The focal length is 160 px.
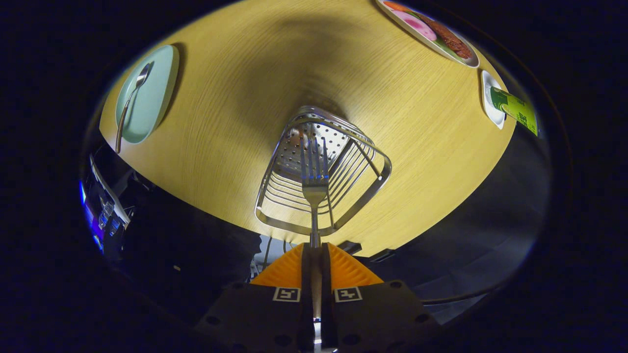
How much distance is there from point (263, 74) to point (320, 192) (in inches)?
6.44

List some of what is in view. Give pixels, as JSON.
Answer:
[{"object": "small white dish", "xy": [496, 117]}, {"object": "food plate", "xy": [429, 32]}, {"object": "spoon", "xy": [142, 76]}, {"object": "wire cutlery holder", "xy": [321, 171]}]

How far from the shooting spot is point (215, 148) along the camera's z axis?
18.2cm

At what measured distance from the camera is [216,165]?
0.198m

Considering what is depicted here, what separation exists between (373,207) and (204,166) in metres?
0.281

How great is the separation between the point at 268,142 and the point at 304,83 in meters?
0.093

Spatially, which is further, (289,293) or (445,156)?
(445,156)

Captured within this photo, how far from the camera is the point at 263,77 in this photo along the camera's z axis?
0.135 metres

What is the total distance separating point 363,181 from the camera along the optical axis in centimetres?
22.3

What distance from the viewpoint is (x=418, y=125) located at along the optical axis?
17.3cm

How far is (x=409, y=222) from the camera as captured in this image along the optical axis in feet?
0.987

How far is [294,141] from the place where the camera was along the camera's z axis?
0.181m

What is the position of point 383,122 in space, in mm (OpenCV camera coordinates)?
(79, -84, 173)

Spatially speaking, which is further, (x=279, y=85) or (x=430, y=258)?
(x=430, y=258)

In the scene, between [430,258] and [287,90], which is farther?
[430,258]

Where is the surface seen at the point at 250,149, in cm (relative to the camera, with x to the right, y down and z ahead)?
(-8.7, -4.9, 18.9)

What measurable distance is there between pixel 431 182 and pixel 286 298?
28.8 cm

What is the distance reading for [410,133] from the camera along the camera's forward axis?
0.180m
